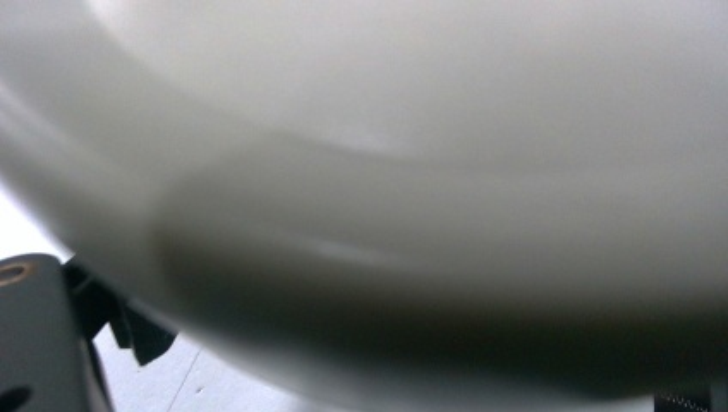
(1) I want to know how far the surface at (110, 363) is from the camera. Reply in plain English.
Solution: The camera depth at the surface at (110, 363) is 171 mm.
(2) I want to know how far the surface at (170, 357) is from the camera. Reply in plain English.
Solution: The camera depth at the surface at (170, 357) is 173 mm.
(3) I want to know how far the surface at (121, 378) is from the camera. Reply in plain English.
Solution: The camera depth at the surface at (121, 378) is 168 mm.
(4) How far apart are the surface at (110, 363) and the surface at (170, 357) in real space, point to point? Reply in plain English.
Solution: A string stretched from the surface at (110, 363) to the surface at (170, 357) would measure 27 mm.
